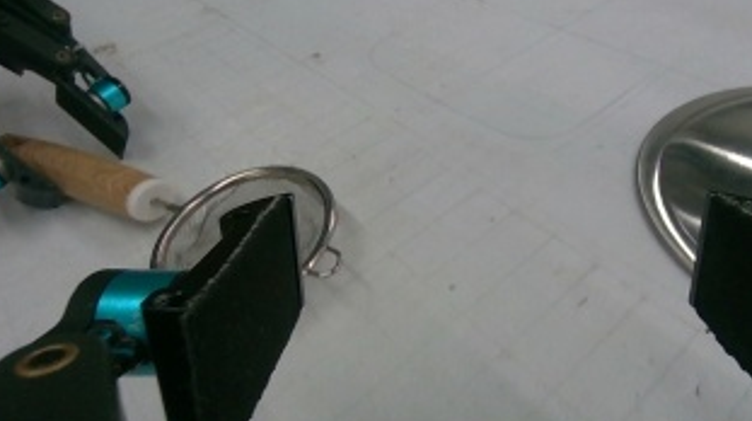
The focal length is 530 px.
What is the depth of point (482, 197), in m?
0.214
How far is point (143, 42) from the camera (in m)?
0.353
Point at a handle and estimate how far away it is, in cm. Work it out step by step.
Pixel: (95, 180)
Opposite edges: (77, 200), (93, 155)
Span in pixels = √((93 − 77)² + (200 − 155)²) = 48 px
Actual span ≈ 2.0 cm
Distance = focal length × actual span / span in pixels = 530 × 2.0 / 48 = 22.1 cm
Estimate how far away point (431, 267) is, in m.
0.190
